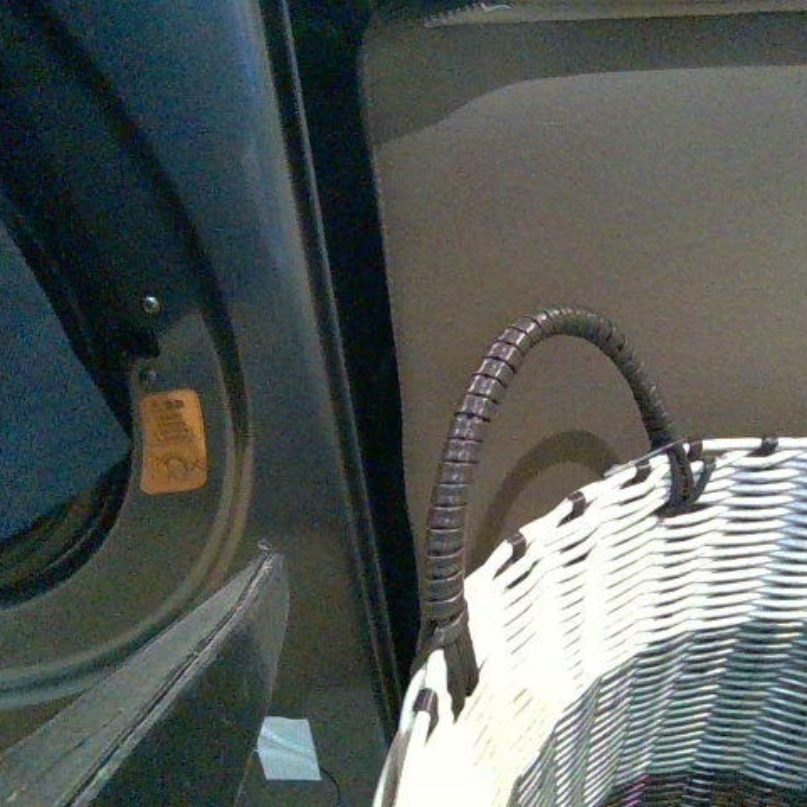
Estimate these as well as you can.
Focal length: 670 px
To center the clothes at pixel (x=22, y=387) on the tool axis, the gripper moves 20.1 cm left and 5.8 cm down.
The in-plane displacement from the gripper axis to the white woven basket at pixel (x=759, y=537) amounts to 12.1 cm right and 14.5 cm down.
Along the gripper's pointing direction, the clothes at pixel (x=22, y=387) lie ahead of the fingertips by 16.5 cm.
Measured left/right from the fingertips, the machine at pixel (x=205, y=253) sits 13.4 cm left.
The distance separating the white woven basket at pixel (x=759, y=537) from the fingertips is 25.7 cm.
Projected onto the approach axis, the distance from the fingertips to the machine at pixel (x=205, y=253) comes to 21.2 cm.
